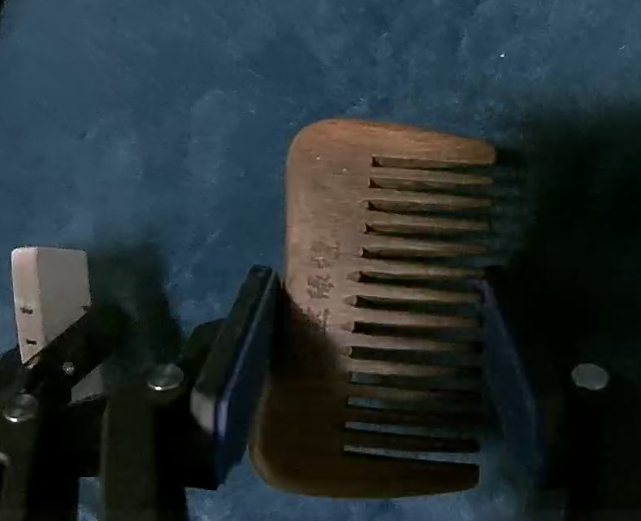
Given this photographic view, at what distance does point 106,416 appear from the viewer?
0.072 metres

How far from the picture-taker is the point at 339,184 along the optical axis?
0.374ft

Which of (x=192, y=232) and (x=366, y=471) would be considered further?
(x=192, y=232)

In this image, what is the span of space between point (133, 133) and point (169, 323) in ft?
0.306

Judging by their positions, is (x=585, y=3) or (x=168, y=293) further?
(x=168, y=293)

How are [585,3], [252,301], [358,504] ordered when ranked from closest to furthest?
[252,301], [585,3], [358,504]

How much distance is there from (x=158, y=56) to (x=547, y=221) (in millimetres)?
192

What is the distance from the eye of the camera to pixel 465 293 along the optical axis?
0.355 feet

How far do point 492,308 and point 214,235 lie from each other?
0.136 m

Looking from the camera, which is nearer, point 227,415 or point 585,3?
point 227,415

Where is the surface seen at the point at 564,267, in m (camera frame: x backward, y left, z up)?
(-0.139, -0.073, -0.004)

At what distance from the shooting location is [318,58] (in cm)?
18.0

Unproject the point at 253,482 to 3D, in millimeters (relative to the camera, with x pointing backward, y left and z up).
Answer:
(-198, 30, -96)

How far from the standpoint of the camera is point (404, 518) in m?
0.163

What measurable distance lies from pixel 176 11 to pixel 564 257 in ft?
0.670

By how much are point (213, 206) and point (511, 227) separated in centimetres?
12.1

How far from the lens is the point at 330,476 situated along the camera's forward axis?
106 millimetres

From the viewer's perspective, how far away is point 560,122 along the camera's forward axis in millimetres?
137

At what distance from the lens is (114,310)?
19.6cm

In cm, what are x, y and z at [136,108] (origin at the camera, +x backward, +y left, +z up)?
(-22.9, 9.4, 7.2)

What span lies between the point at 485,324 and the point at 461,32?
0.104 metres

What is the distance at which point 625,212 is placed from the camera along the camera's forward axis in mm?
129

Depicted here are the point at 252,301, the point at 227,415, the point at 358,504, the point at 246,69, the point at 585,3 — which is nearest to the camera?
the point at 227,415
